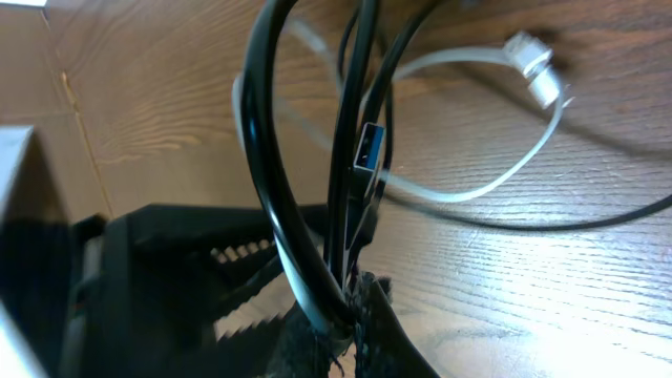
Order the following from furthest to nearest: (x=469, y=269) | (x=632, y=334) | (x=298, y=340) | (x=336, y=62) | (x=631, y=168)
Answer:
1. (x=336, y=62)
2. (x=469, y=269)
3. (x=632, y=334)
4. (x=631, y=168)
5. (x=298, y=340)

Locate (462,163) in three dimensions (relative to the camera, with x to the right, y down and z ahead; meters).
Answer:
(0.090, -0.017, 0.236)

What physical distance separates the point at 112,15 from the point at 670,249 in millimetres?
687

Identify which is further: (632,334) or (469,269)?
(469,269)

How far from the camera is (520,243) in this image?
226 millimetres

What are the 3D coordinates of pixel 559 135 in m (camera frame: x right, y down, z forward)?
(0.131, -0.030, 0.195)

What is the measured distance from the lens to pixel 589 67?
7.01 inches

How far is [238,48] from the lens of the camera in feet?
1.16

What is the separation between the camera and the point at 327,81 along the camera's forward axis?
29.0 cm

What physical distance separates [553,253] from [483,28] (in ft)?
0.48

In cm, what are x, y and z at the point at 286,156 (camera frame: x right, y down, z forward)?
(-4.8, -3.1, 35.1)

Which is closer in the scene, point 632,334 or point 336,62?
point 632,334

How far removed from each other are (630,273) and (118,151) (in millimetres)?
772

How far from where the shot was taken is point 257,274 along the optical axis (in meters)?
0.16

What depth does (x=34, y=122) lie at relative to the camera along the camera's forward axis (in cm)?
72.1

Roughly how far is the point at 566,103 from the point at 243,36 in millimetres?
289

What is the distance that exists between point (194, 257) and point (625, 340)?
0.814 feet

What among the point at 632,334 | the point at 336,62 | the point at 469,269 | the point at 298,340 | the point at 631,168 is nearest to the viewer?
the point at 298,340

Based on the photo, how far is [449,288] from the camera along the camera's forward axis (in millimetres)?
270

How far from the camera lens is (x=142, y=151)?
59.2 cm

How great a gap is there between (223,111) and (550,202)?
1.120 ft

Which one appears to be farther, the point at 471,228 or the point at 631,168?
the point at 471,228

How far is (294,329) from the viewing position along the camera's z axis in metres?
0.07
